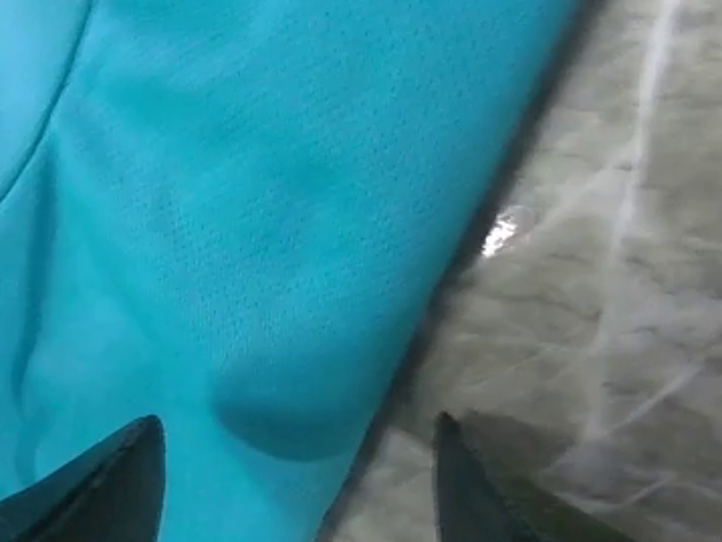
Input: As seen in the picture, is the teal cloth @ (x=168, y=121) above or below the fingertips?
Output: Above.
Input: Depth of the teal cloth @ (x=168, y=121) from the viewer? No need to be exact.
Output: About 6 inches.
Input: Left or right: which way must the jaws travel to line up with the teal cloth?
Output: Left.
